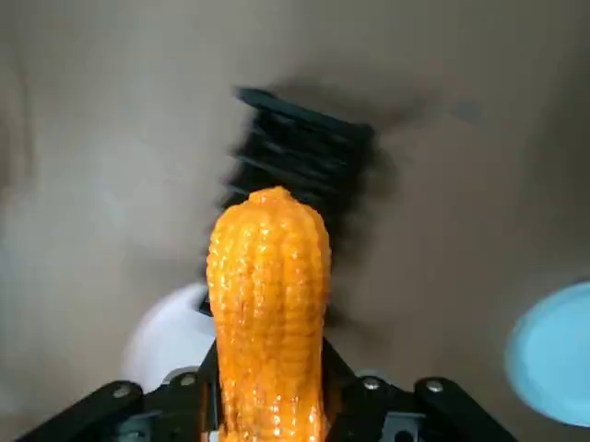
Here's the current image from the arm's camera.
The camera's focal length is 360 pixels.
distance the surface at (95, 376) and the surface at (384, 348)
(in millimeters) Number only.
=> 428
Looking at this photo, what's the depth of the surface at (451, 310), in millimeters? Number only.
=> 399
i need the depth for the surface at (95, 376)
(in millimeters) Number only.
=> 531
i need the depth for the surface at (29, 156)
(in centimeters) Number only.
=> 43.3
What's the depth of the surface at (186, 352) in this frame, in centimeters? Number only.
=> 37.9
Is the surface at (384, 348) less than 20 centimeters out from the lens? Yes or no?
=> No
